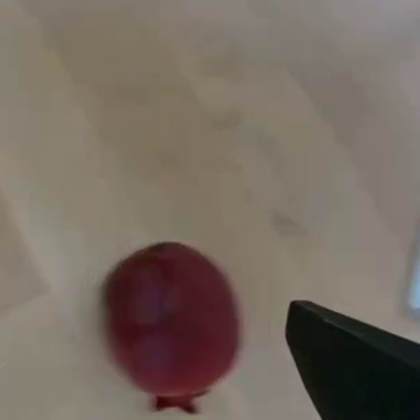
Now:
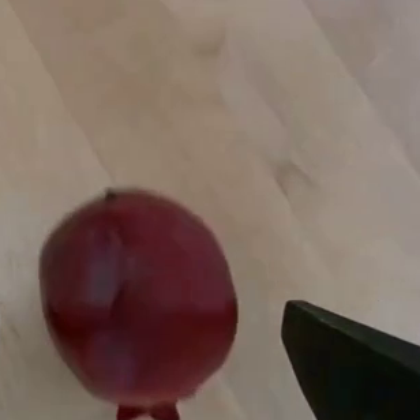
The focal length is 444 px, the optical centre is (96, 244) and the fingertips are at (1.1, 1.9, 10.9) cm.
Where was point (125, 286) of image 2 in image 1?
[168, 313]
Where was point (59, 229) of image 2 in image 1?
[118, 268]
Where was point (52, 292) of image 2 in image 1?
[114, 313]
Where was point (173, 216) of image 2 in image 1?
[201, 267]
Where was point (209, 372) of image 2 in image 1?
[222, 375]
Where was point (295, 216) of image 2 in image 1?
[289, 255]
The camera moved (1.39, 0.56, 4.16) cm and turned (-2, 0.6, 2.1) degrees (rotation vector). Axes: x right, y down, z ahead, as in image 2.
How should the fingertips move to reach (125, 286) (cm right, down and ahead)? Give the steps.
Same point in image 1: (168, 313)
Lens distortion: small
With the camera's turn undone = (168, 313) rotated by (2, -0.6, -2.1) degrees = (165, 295)
Shift in x = 165 - 125 = 40 px
Pixels from centre = 165 - 96 = 69 px
Depth = (focal length * move right - pixels from centre * move ahead) / shift = (444 * 1.39 - 69 * 4.16) / 40 = (617.16 - 287.04) / 40 = 330.12 / 40 = 8.3 cm
Right of the camera = (x - centre x) * depth / focal length = (125 - 96) * 8.3 / 444 = 0.5 cm
Down from the camera = (y - centre y) * depth / focal length = (286 - 244) * 8.3 / 444 = 0.8 cm
Offset = (right, down, depth) - fingertips = (0.5, 0.8, 8.3) - (1.1, 1.9, 10.9) = (-0.6, -1.1, -2.6) cm
Is that point where the fingertips would close? no
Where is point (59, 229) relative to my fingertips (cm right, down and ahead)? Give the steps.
Same point in image 1: (118, 268)
Lens distortion: small
With the camera's turn undone = (118, 268) rotated by (2, -0.6, -2.1) degrees = (114, 252)
Shift in x = 114 - 59 = 55 px
Pixels from centre = 114 - 96 = 18 px
Depth = (focal length * move right - pixels from centre * move ahead) / shift = (444 * 1.39 - 18 * 4.16) / 55 = (617.16 - 74.88) / 55 = 542.28 / 55 = 9.9 cm
Right of the camera = (x - centre x) * depth / focal length = (59 - 96) * 9.9 / 444 = -0.8 cm
Down from the camera = (y - centre y) * depth / focal length = (229 - 244) * 9.9 / 444 = -0.3 cm
Offset = (right, down, depth) - fingertips = (-0.8, -0.3, 9.9) - (1.1, 1.9, 10.9) = (-1.9, -2.2, -1.0) cm
Is that point where the fingertips would close? no
